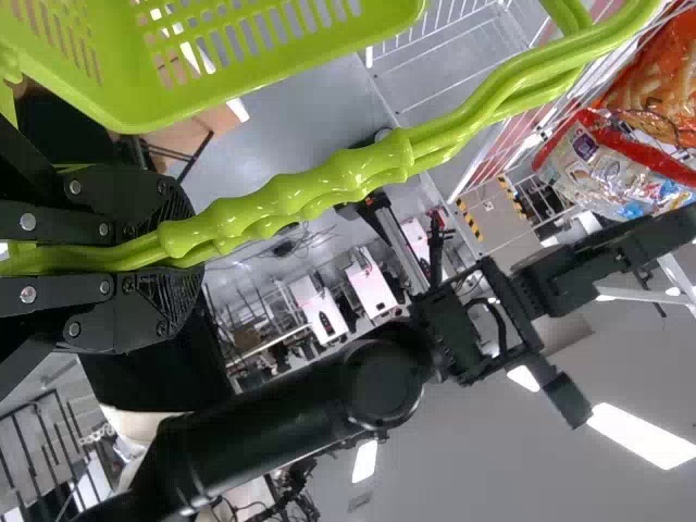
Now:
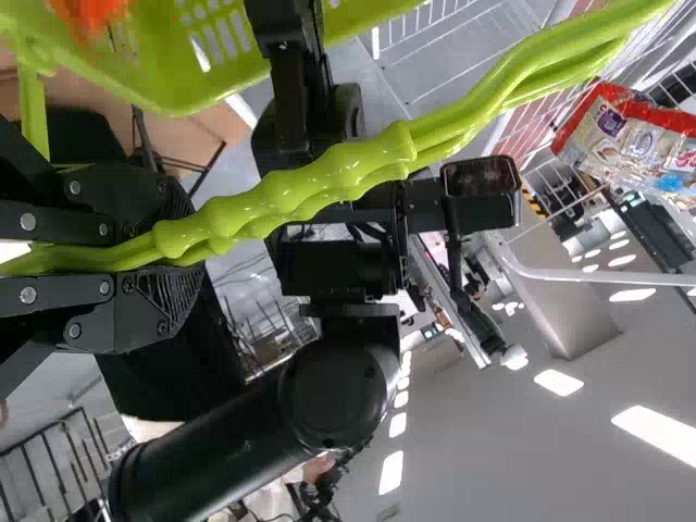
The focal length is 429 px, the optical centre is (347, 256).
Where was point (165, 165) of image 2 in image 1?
[151, 153]
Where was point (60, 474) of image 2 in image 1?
[30, 457]
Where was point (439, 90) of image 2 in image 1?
[430, 101]
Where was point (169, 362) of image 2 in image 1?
[150, 352]
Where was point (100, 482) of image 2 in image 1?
[72, 465]
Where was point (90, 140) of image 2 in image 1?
[76, 126]
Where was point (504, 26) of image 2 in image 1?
[494, 42]
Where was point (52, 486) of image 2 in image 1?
[22, 469]
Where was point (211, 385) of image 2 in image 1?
[192, 375]
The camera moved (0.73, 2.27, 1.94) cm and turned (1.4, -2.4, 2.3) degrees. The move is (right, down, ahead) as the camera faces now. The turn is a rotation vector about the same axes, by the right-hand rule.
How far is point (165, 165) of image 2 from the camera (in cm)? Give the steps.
In image 1: (151, 153)
Lens distortion: small
Corrected for the turn = (151, 153) rotated by (-1.4, 2.4, -2.3) degrees = (170, 173)
Parallax in y = 173 - 165 = 8 px, too small to triangulate
Estimated depth: about 152.2 cm
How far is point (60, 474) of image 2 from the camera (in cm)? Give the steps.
In image 1: (30, 457)
Lens distortion: small
Corrected for the turn = (30, 457) rotated by (-1.4, 2.4, -2.3) degrees = (62, 476)
Parallax in x = 62 - 60 = 2 px, too small to triangulate
Estimated depth: about 546.3 cm
